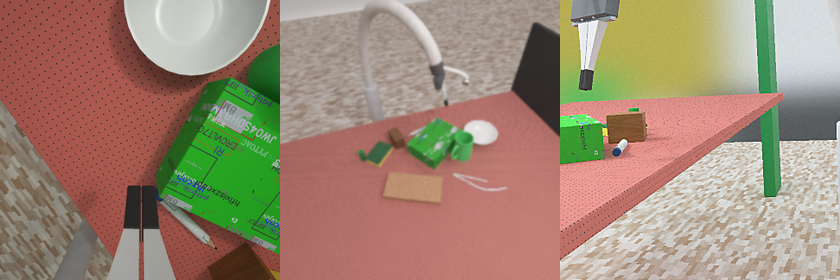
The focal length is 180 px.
I want to know how far the surface at 3,262 is from the camera. 118.2 centimeters.
How far into the scene is the bowl at pixel 194,31, counting from the camera? 21.5 centimeters.
Checking: how far is the bowl at pixel 194,31 from the surface at 126,134? 15.6 centimeters.
Looking at this photo, what's the depth of the surface at 39,162? 101.0 centimeters.
